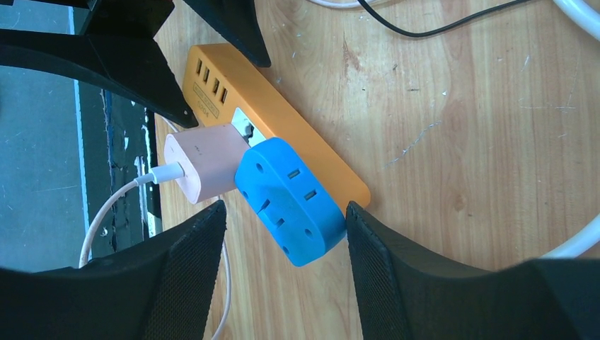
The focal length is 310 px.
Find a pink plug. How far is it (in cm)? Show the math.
Position in the image: (206, 149)
Opposite edges: (197, 128), (222, 193)
Size in the image = √((222 - 197)² + (193 - 128)²) = 70 px
Physical size ≈ 4.2 cm
Distance from the camera = focal length × physical size / size in the image = 310 × 4.2 / 70 = 18.6 cm
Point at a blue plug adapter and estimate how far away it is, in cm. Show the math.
Position in the image: (294, 207)
Opposite edges: (251, 147), (326, 251)
Size in the image = √((326 - 251)² + (251 - 147)²) = 128 px
Physical size ≈ 6.1 cm
Distance from the camera = focal length × physical size / size in the image = 310 × 6.1 / 128 = 14.8 cm
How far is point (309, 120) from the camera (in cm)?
21.7
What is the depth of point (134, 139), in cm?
31.6
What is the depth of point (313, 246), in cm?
14.4
